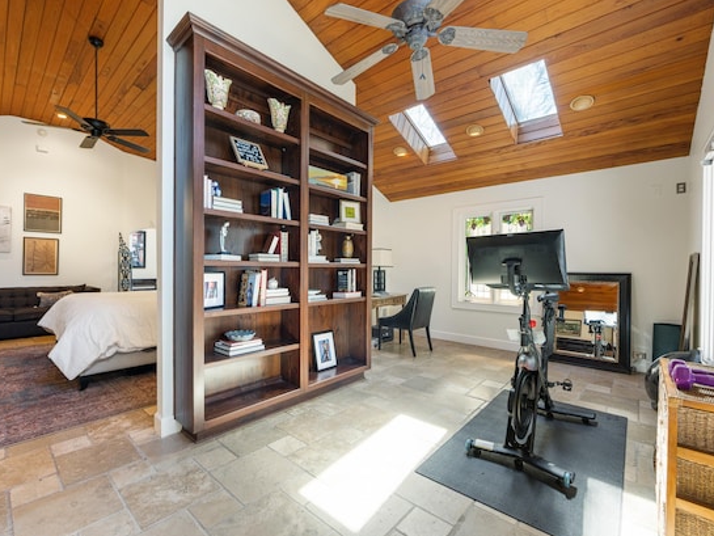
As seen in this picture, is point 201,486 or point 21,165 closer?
point 201,486

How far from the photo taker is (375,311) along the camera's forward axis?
5205 millimetres

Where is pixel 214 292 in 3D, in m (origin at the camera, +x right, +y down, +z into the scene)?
(-0.98, 0.17, 2.20)

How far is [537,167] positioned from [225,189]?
372 centimetres

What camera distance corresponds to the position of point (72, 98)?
177 inches

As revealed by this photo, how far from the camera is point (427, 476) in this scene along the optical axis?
1774 millimetres

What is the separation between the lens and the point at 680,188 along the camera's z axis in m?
3.59

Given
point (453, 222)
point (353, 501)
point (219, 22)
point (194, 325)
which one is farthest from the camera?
point (453, 222)

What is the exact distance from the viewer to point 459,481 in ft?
5.70

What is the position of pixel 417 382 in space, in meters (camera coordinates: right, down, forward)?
(0.58, 1.12, 3.25)

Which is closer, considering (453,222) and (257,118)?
(257,118)

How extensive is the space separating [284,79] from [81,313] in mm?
2641

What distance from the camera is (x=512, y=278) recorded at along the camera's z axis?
206 centimetres

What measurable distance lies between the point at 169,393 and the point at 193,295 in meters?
0.72

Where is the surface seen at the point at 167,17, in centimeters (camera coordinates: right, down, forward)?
(-123, -162, 207)

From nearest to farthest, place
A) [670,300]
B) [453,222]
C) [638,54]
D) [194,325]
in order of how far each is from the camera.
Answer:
1. [194,325]
2. [638,54]
3. [670,300]
4. [453,222]

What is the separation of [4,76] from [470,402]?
655 cm

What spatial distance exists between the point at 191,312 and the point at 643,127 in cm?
441

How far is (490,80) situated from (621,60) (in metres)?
1.00

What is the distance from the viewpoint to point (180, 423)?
7.02 feet

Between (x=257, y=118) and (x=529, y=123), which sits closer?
(x=257, y=118)

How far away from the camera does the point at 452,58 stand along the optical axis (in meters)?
3.11

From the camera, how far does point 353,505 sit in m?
1.53
